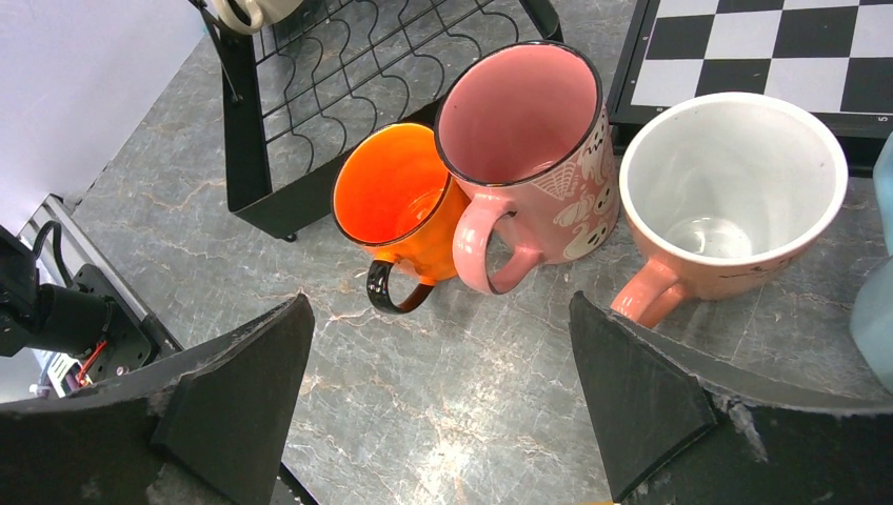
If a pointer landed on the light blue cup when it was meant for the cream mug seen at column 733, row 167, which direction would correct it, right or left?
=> Left.
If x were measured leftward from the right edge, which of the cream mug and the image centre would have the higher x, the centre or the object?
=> The centre.
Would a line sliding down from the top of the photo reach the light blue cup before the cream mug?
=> No.
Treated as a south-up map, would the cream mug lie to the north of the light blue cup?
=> No.
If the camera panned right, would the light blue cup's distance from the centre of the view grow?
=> No.
